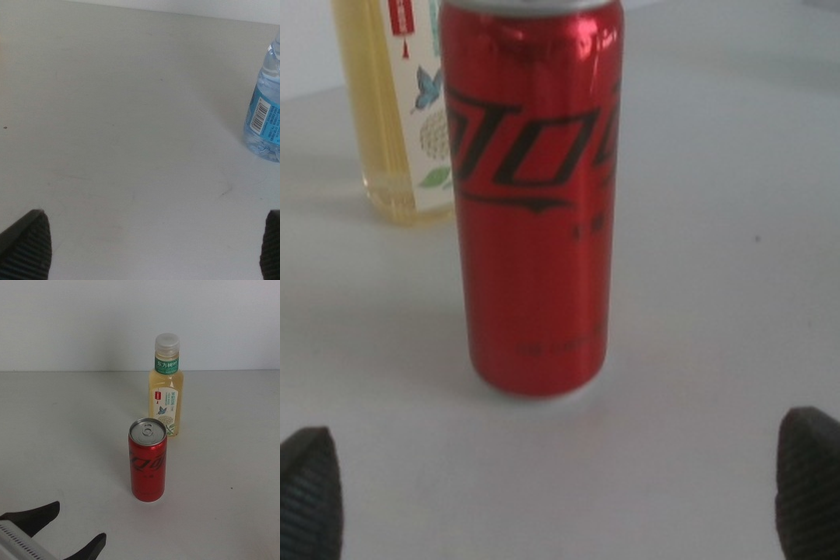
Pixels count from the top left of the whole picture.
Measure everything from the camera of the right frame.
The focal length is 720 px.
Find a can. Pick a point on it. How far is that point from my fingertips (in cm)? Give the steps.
Where the fingertips would meet: pixel (563, 474), depth ≈ 11.9 cm
Can: pixel (533, 199), depth ≈ 21.9 cm
Ahead = object depth − fingertip depth = 21.9 − 11.9 = 10.0 cm
Right of the fingertips ≈ -0.6 cm
Down from the fingertips ≈ -5.8 cm
Distance = √(ahead² + right² + down²) = √(10.0² + (-0.6)² + (-5.8)²) = 11.6 cm
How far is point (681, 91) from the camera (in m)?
0.56
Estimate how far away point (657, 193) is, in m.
0.42
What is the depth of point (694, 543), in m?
0.22
